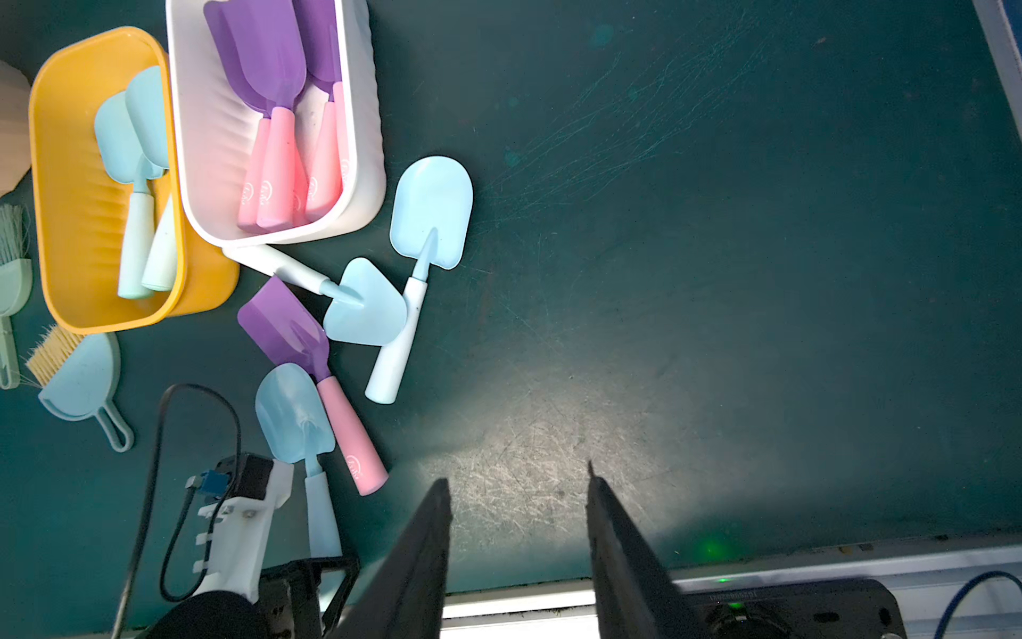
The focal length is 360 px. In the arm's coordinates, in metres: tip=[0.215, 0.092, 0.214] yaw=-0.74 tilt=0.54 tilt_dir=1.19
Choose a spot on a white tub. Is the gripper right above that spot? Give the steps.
White tub: pixel (211, 165)
Spot straight below the gripper: (563, 379)
Error right in the image ~ -0.309 m
Error up in the image ~ 0.172 m
Image right, in the arm's axes = (cos(yaw), sin(yaw)) = (cos(-0.74), sin(-0.74)) = (0.738, -0.674)
Image up, in the arm's axes = (-sin(yaw), cos(yaw)) = (0.674, 0.738)
Move = error right * image right + error up * image up = -0.309 * (0.738, -0.674) + 0.172 * (0.674, 0.738) = (-0.112, 0.335) m
New position = tip + move = (0.215, 0.092) + (-0.112, 0.335) = (0.103, 0.427) m
Length of the move = sqrt((-0.112)**2 + 0.335**2) = 0.353 m
Lined up (within 0.02 m)? 0.353 >= 0.02, so no
